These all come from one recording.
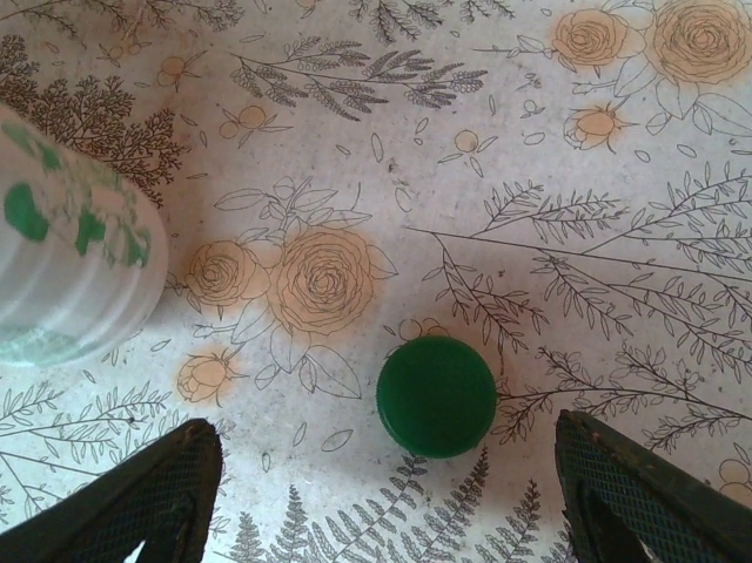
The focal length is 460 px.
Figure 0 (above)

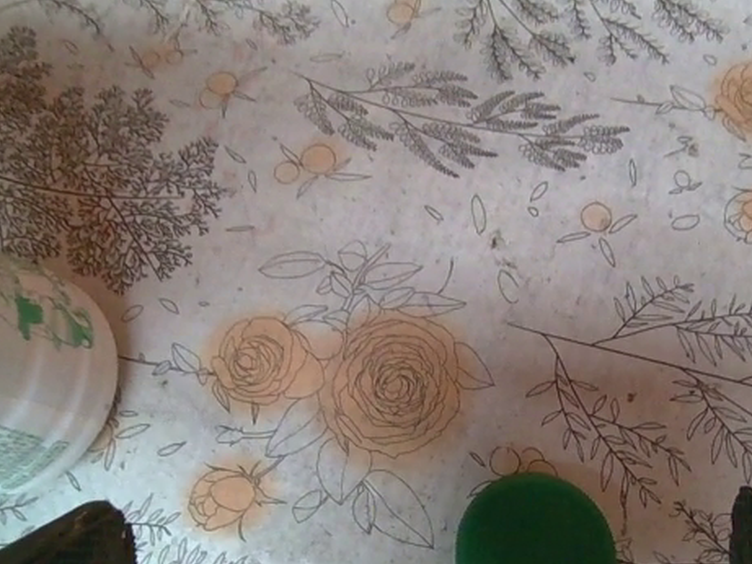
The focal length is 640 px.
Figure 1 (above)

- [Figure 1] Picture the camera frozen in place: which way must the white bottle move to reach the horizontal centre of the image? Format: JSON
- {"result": "right"}
